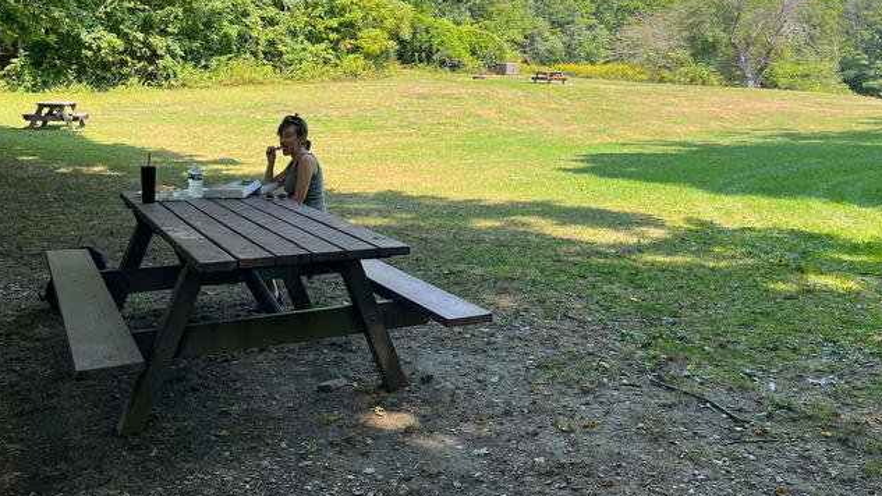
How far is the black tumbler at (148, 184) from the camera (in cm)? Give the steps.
Endpoints: (148, 164), (148, 203)
Physical span ≈ 24.7 cm
Span in pixels = 203 − 164 = 39 px
Focal length ≈ 760 px
Distance = focal length × physical span ÷ span in pixels = 760 × 24.7 ÷ 39 = 481.3 cm
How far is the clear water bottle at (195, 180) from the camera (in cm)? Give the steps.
Endpoints: (195, 162), (195, 197)
Physical span ≈ 23.7 cm
Span in pixels = 197 − 162 = 35 px
Distance = focal length × physical span ÷ span in pixels = 760 × 23.7 ÷ 35 = 514.6 cm
